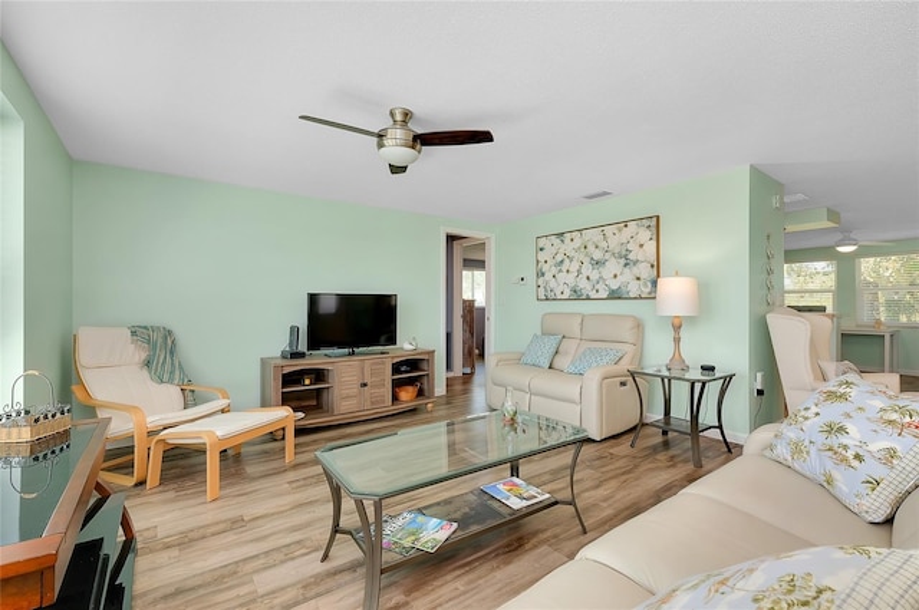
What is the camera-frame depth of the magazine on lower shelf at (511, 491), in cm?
212.9
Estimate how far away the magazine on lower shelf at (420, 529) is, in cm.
177.5
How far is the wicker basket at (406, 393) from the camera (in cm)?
434.8
